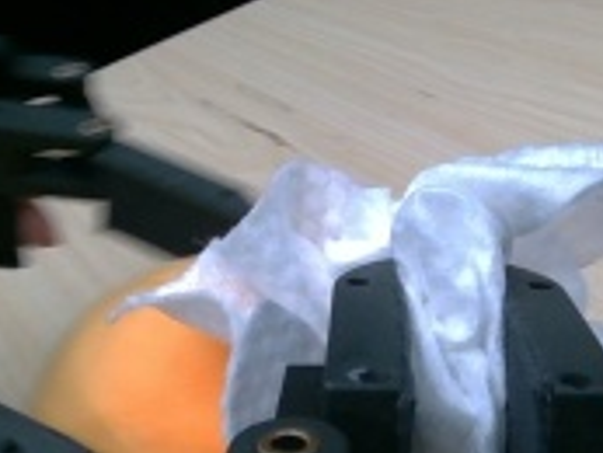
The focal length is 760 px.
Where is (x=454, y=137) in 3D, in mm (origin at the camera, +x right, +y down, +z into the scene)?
(78, -45, 381)

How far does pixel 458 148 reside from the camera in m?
0.372

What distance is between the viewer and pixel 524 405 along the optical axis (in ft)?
0.245

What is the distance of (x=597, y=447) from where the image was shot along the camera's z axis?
69 millimetres

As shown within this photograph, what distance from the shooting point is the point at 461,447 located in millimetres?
80

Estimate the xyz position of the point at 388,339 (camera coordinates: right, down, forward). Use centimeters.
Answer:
(0.9, 1.2, 7.9)

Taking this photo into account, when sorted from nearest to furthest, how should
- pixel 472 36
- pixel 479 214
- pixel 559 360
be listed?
pixel 559 360, pixel 479 214, pixel 472 36

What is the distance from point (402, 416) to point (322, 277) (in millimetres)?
39

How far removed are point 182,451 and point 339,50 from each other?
16.20 inches

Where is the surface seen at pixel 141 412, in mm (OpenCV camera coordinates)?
(-25, 29, 120)

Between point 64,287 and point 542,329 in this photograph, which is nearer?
point 542,329

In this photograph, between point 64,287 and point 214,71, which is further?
point 214,71

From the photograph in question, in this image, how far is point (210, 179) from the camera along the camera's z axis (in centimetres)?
16.8

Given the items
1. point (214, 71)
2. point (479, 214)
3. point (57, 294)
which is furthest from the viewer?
point (214, 71)

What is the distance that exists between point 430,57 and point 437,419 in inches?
15.81

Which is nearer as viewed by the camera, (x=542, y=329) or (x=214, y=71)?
(x=542, y=329)

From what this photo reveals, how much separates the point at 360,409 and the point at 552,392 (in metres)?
0.018

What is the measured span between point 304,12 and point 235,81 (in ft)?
0.347

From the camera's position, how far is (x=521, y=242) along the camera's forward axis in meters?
0.102

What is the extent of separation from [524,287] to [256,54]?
0.445 m

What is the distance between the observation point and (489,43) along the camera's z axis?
1.498 feet

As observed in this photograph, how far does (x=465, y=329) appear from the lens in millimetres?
88

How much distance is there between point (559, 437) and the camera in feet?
0.227
